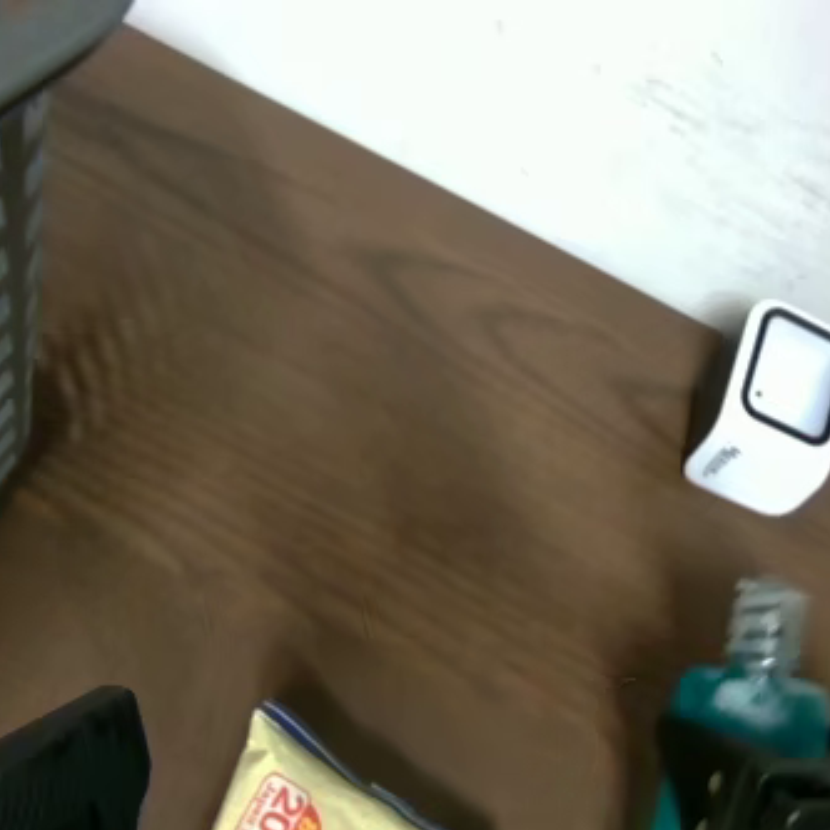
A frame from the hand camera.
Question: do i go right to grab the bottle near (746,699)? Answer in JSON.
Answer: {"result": true}

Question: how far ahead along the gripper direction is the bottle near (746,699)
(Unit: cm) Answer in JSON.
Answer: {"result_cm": 19.5}

